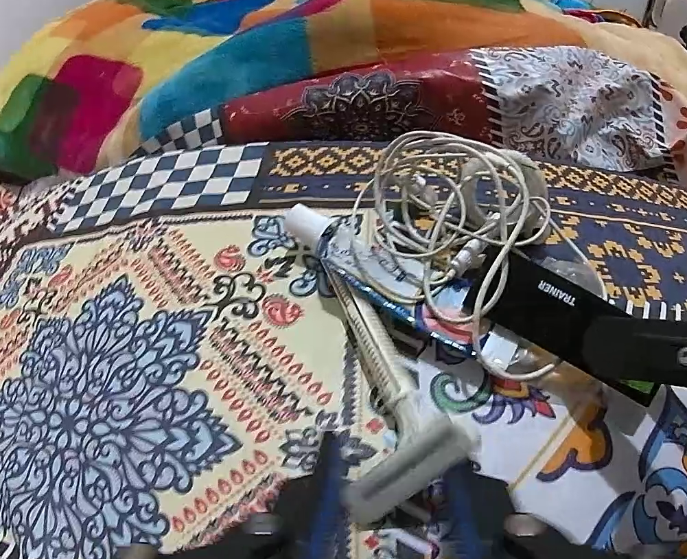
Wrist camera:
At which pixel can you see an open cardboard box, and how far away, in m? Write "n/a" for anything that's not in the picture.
n/a
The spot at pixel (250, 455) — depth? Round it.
Roughly 0.12m.
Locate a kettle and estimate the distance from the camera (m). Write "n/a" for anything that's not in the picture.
n/a
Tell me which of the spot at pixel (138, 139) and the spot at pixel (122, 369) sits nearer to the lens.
The spot at pixel (122, 369).
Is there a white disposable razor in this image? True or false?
True.
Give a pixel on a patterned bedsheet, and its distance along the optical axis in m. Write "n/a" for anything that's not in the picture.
(84, 377), 0.15m
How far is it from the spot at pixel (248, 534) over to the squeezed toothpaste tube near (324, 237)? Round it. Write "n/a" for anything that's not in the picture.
Roughly 0.11m.
